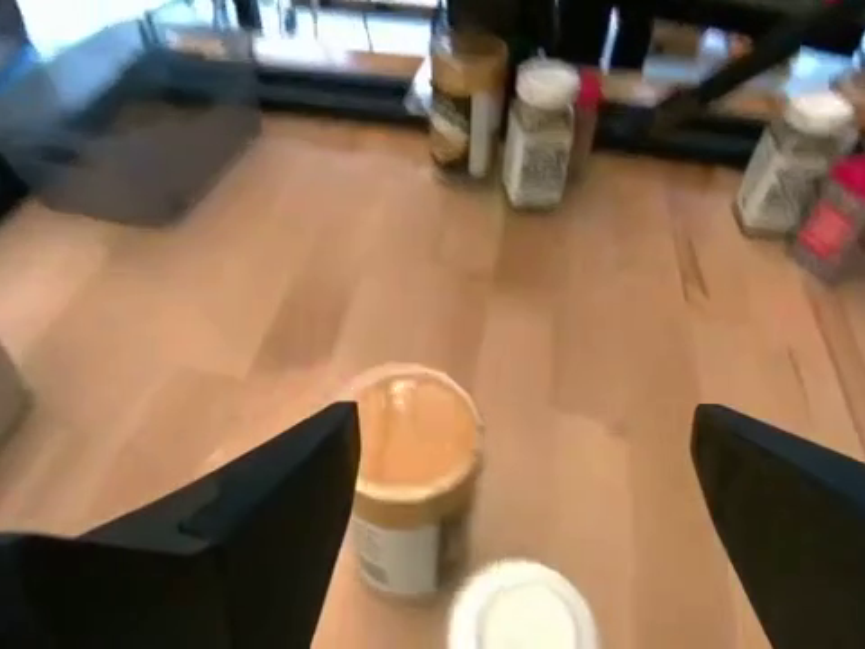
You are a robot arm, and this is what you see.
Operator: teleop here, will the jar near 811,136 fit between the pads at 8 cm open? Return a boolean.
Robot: true
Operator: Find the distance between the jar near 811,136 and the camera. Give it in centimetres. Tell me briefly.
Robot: Depth: 41.3 cm.
